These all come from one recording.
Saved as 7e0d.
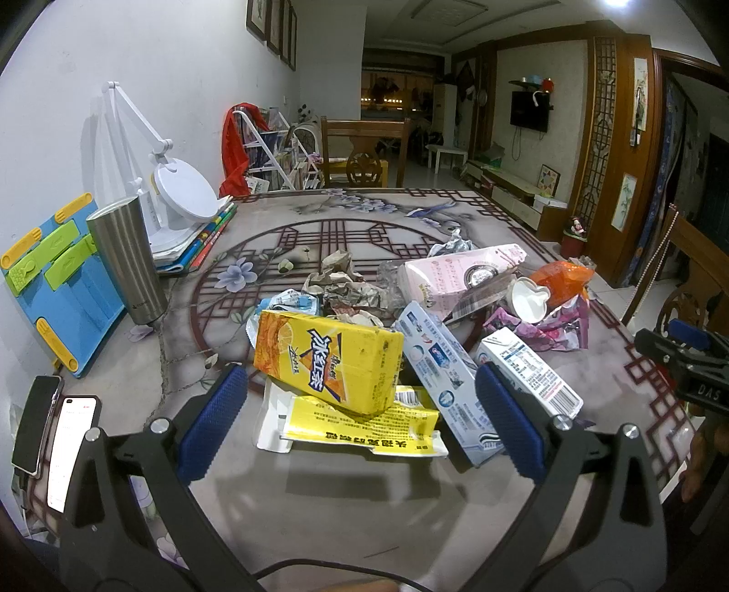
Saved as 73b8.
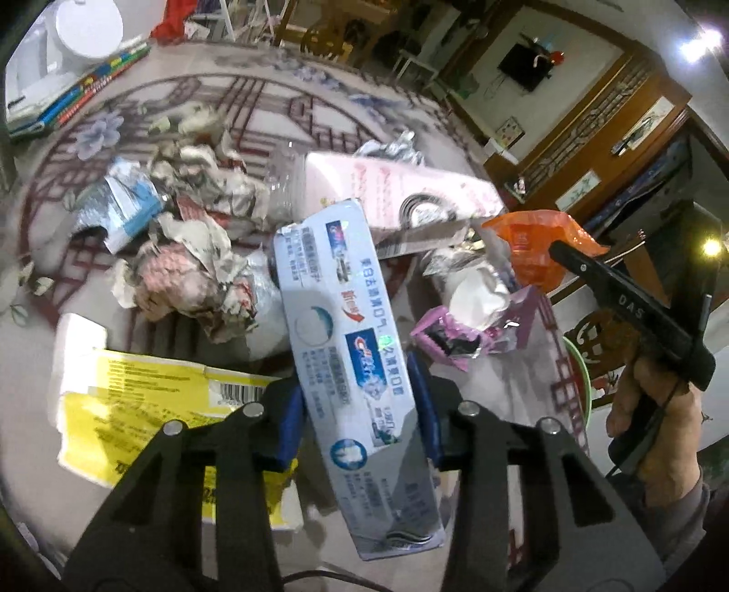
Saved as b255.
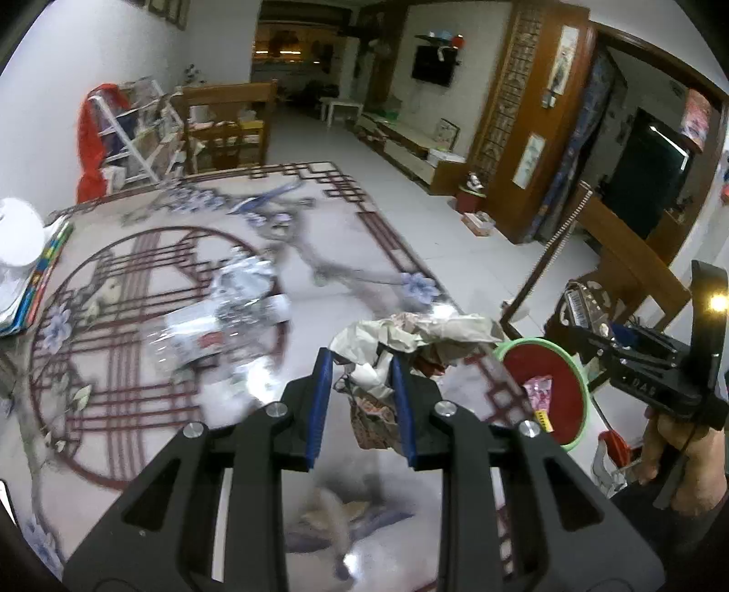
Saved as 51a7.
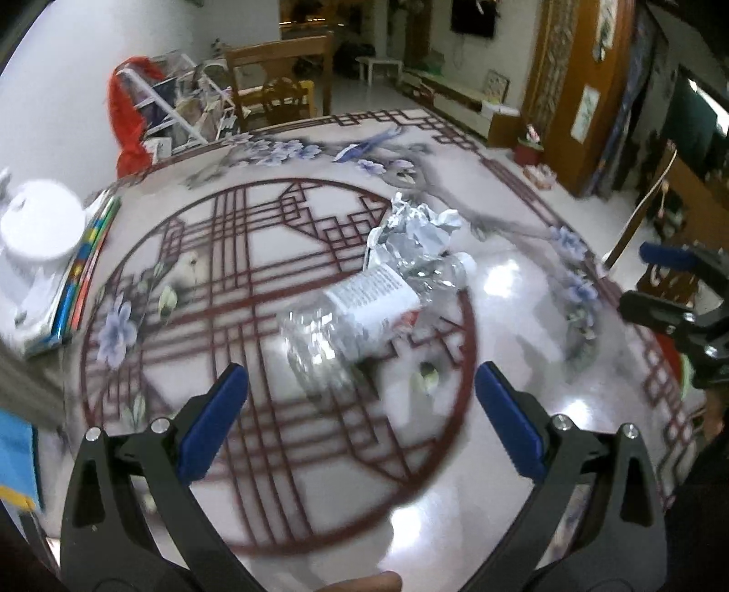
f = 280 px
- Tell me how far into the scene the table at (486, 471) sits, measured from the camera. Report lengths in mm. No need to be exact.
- 157 mm
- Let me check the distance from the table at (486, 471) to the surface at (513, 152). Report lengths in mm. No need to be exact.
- 2794 mm
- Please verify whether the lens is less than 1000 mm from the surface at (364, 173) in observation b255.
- no
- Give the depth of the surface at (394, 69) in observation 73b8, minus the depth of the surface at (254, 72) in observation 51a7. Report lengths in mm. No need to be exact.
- 1305 mm
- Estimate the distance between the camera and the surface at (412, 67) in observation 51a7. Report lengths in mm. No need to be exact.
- 3108 mm
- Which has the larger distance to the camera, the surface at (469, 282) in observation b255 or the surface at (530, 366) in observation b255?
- the surface at (469, 282) in observation b255
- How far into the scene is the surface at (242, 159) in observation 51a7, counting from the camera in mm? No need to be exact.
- 423 mm
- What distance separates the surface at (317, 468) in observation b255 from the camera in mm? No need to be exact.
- 214 mm
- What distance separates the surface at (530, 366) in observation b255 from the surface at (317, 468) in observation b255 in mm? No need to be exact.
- 494 mm
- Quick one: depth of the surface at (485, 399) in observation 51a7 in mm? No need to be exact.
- 96 mm
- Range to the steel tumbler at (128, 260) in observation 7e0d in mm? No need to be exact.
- 265 mm
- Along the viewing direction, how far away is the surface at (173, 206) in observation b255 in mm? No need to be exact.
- 467 mm
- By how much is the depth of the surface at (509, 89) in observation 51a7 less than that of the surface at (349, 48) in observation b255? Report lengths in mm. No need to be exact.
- 1502 mm
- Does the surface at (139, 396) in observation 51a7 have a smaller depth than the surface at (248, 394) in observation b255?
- yes
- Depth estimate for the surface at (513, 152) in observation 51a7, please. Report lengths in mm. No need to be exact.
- 2167 mm
